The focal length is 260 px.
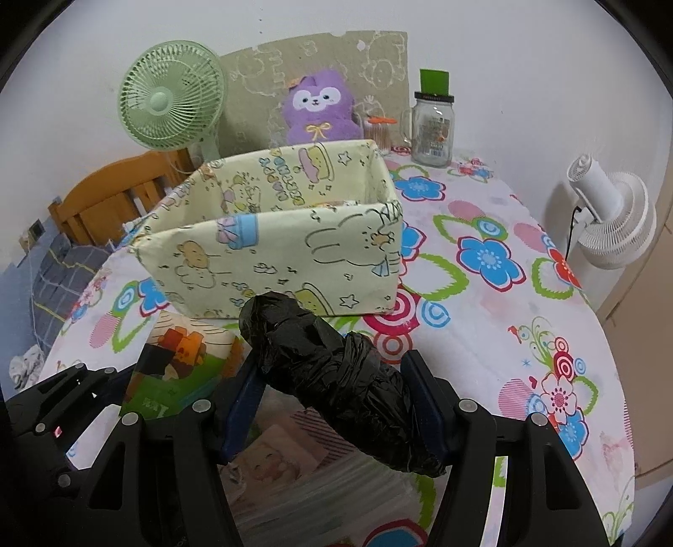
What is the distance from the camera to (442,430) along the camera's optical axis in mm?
64

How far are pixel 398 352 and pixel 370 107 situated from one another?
1.696 feet

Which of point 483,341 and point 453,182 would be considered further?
point 453,182

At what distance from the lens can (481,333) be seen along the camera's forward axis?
0.180 metres

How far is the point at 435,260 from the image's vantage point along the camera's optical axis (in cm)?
24.1

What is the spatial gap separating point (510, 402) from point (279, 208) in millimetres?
294

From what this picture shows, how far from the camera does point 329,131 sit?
39.6 cm

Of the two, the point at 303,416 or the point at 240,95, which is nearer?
the point at 303,416

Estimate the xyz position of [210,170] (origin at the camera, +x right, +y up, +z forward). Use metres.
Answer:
(-0.141, 0.134, 0.249)

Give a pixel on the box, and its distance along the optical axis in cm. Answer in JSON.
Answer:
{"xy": [278, 257], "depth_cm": 15.6}

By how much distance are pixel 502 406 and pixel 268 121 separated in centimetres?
64.5

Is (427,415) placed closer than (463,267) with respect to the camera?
Yes

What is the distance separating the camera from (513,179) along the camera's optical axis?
510mm

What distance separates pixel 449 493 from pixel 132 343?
288mm

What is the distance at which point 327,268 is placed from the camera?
0.163 m

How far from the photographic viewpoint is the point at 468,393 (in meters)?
0.150

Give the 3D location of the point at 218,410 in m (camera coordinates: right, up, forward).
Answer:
(-0.037, -0.039, 0.071)

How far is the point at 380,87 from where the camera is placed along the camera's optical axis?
0.419 m
